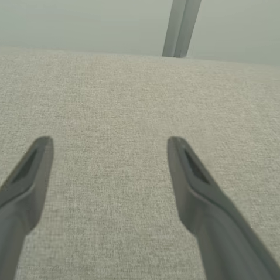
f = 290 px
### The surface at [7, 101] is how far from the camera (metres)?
0.276 metres, roughly.

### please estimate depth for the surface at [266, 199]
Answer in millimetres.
Around 229 millimetres.

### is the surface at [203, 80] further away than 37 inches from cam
No

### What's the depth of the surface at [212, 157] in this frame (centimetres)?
The depth is 25.4 centimetres.

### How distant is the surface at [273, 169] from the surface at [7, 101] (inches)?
Straight line: 10.1 inches.

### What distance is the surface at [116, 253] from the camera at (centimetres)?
It's 17.8 centimetres away.

